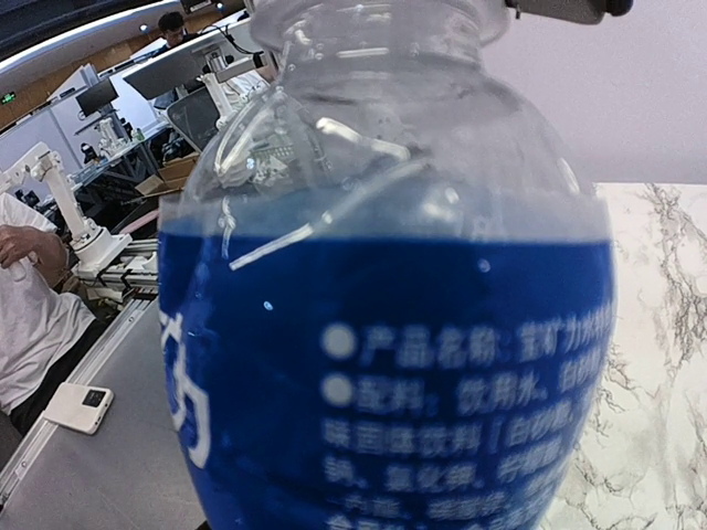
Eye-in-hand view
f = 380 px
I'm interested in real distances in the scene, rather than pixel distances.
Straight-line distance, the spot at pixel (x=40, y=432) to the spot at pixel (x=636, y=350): 0.848 m.
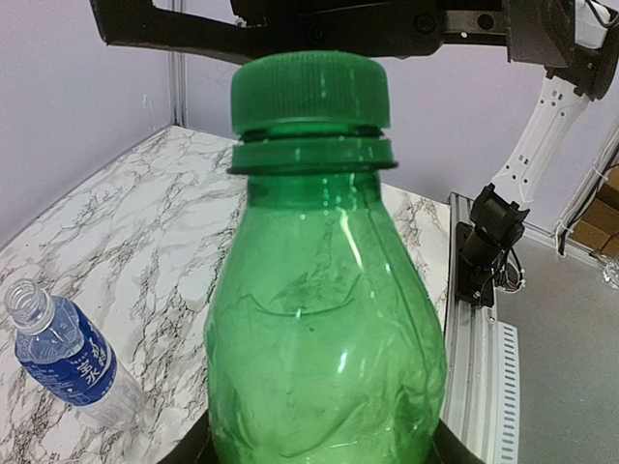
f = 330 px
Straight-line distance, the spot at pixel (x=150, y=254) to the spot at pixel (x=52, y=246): 0.188 m.
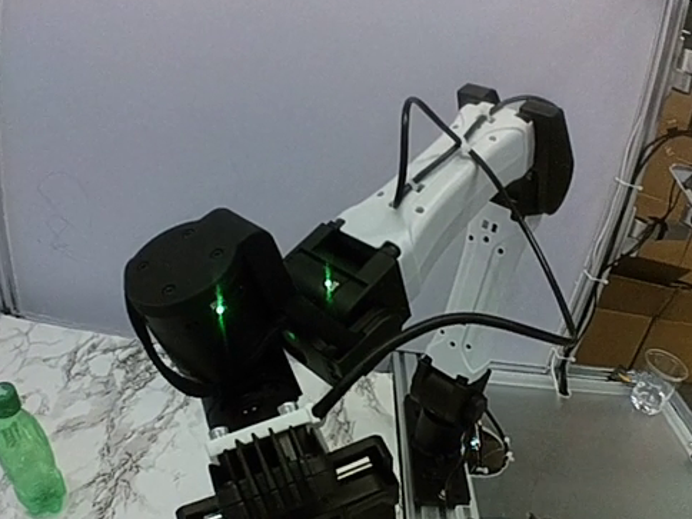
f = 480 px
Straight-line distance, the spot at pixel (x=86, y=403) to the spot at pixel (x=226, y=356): 0.486 m.
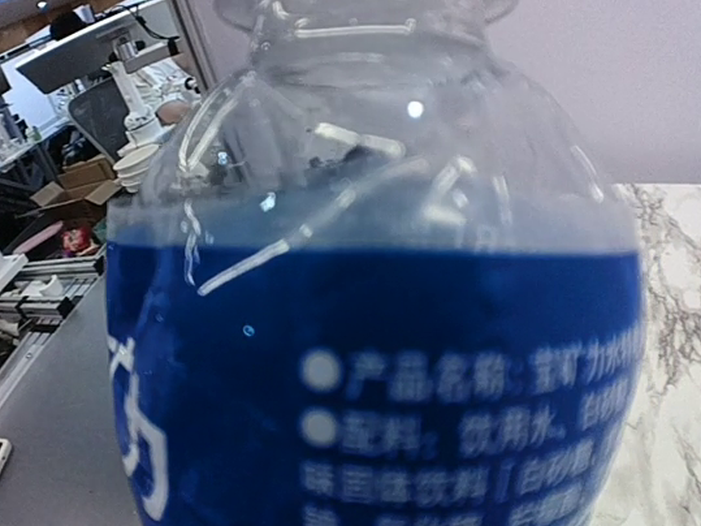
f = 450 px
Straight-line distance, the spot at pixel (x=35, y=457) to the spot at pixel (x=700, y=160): 1.023 m.
